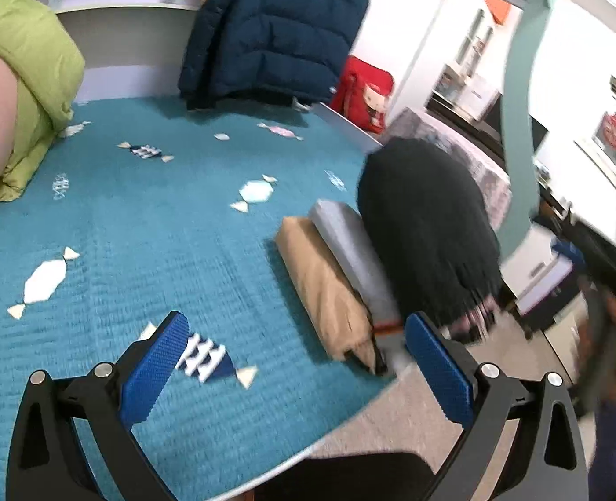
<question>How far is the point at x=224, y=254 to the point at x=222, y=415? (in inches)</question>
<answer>10.3 inches.</answer>
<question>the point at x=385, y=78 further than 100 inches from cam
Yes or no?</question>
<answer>No.</answer>
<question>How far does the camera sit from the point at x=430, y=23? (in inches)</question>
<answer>46.6 inches.</answer>
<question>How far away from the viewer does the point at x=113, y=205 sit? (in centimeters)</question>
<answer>40.9 centimeters.</answer>
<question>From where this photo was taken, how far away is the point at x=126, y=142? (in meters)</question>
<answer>0.550 meters.</answer>
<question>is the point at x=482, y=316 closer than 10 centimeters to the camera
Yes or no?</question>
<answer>No.</answer>
